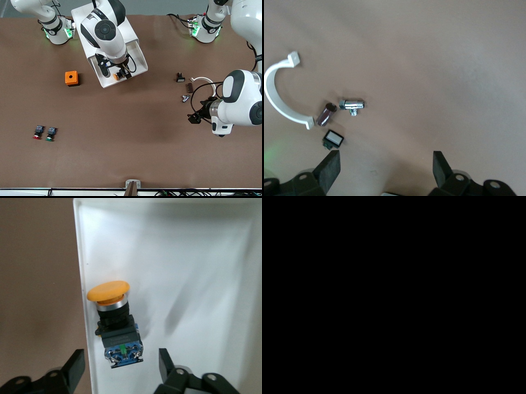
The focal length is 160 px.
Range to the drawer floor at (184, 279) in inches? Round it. 10 inches
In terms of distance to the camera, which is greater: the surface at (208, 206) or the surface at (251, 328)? The surface at (251, 328)
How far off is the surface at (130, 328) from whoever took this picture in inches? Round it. 9 inches
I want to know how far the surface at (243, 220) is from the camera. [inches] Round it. 9 inches
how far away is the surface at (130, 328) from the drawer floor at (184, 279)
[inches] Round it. 4 inches
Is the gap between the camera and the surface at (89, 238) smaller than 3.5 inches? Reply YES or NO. NO
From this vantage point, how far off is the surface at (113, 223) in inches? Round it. 9 inches
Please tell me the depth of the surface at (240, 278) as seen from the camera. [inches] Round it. 10 inches
